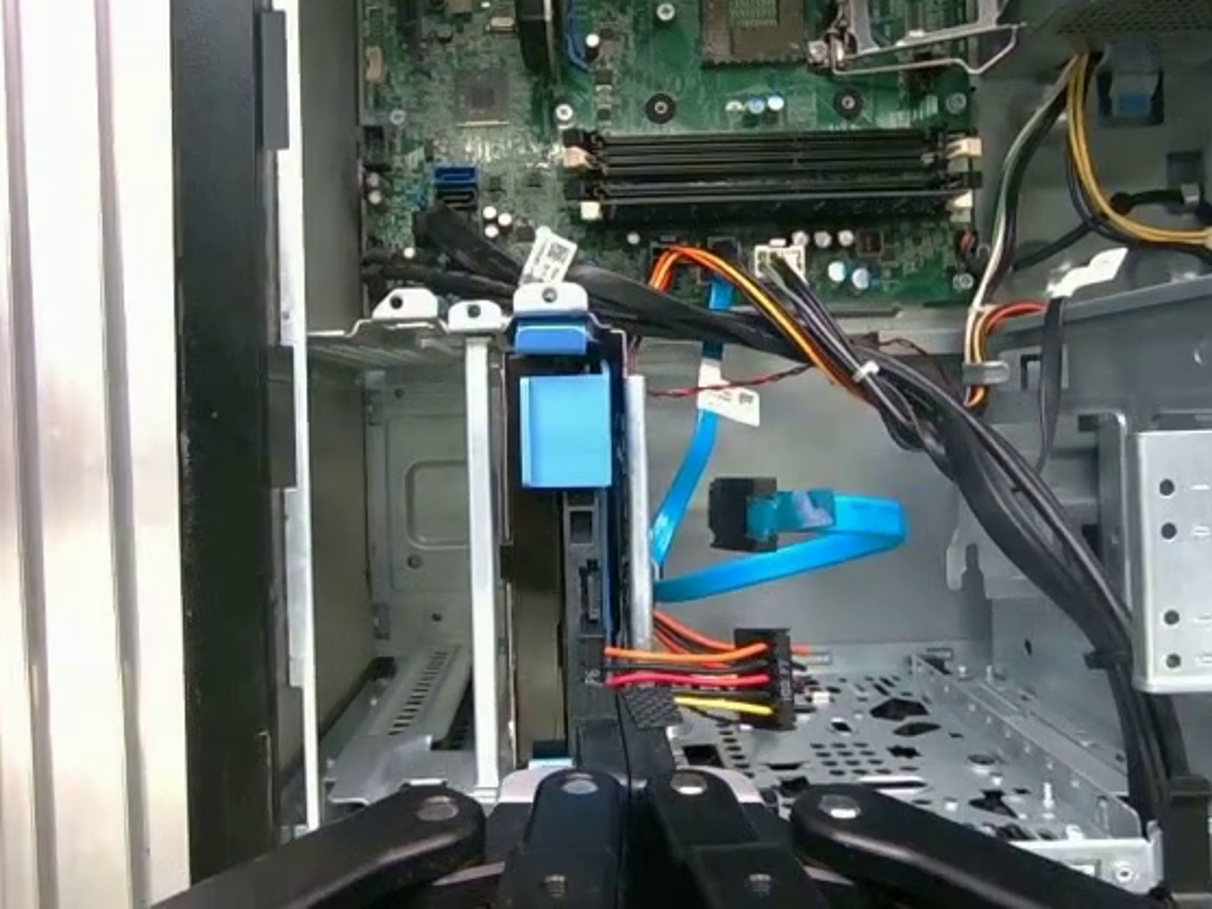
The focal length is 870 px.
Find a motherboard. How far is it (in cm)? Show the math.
Position in the image: (603, 70)
Endpoints: (362, 85), (971, 85)
Size in pixels = 971 - 362 = 609 px
Physical size ~ 24.5 cm
Depth = focal length * physical size / size in pixels = 870 * 24.5 / 609 = 35.0 cm
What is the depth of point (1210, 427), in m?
0.22
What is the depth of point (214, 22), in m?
0.19
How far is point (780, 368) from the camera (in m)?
0.31
